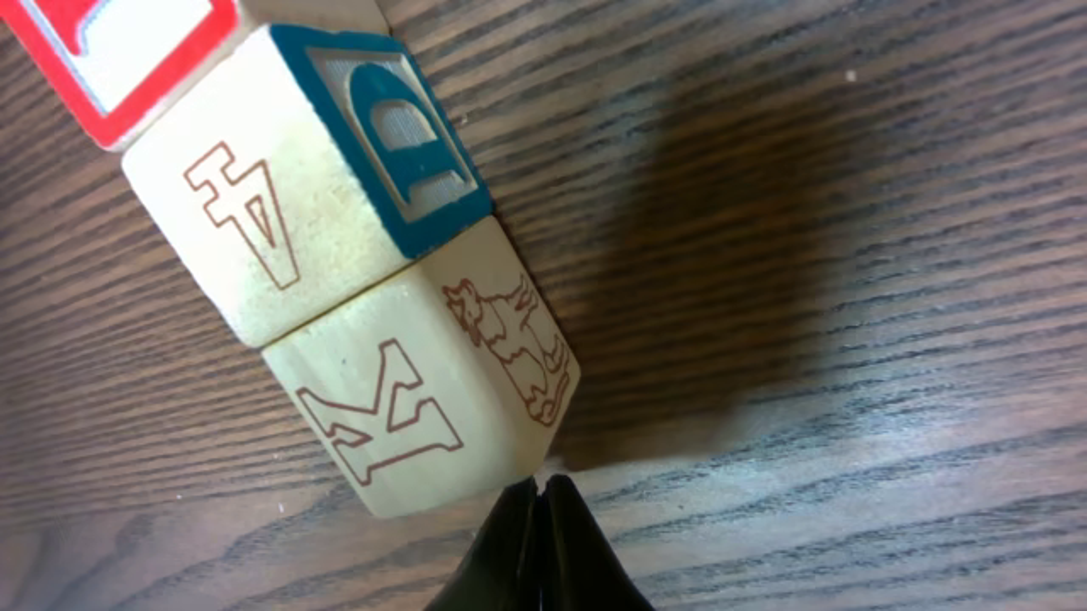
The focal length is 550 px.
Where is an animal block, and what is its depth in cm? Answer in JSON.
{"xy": [428, 375], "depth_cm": 6.8}
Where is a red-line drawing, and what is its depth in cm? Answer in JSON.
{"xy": [376, 442], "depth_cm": 7.4}
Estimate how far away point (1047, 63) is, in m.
0.065
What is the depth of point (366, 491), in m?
0.079
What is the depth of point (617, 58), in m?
0.077
